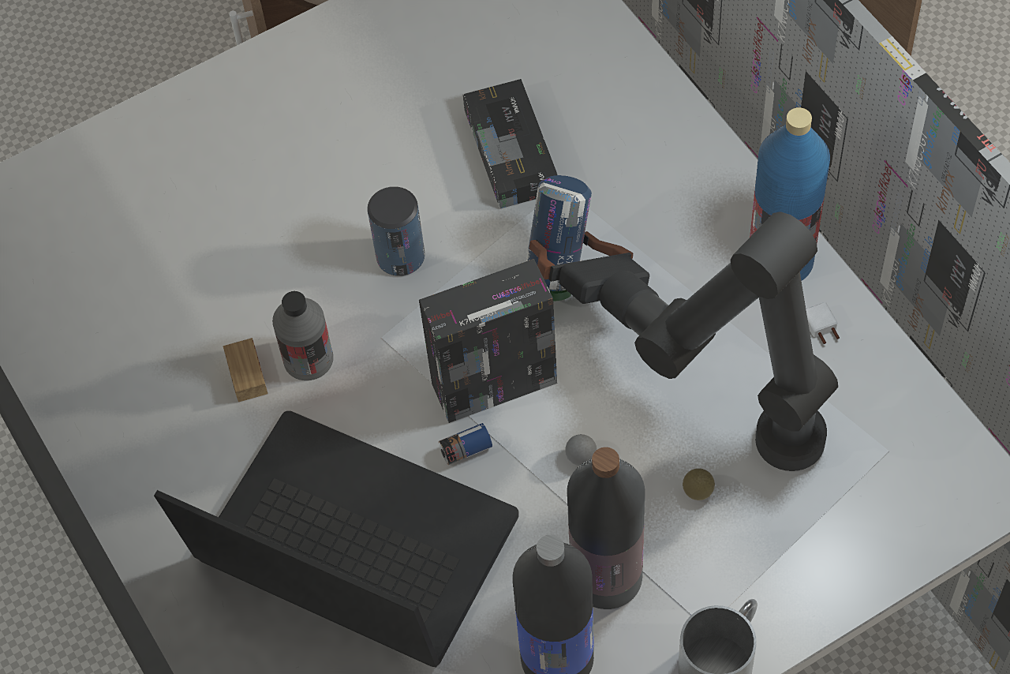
(1) is the spot at pixel (572,486) nearer to camera compared to the block at (245,369)
(yes/no)
Solution: yes
(2) Report the depth value at the bottle at (792,175). (in feet) Leave out the unit.
Solution: 8.2
(3) I'd like the distance from the camera to the box at (509,141). (in feet) Leave out the unit.
Solution: 9.1
(4) Guess how far the spot at pixel (727,244) is from the lens. (in feet) Leave out the unit.
Solution: 9.0
(5) How far does the spot at pixel (572,486) sit from the box at (509,141)? (in feet) Leave out the unit.
Solution: 2.2
(6) Please compute the straight-line distance between the block at (245,369) and the bottle at (792,175). (in feet) Leave out the unit.
Solution: 2.4
(7) Need depth of the spot at pixel (615,332) from the camera. (in feet) Leave out the unit.
Solution: 8.7
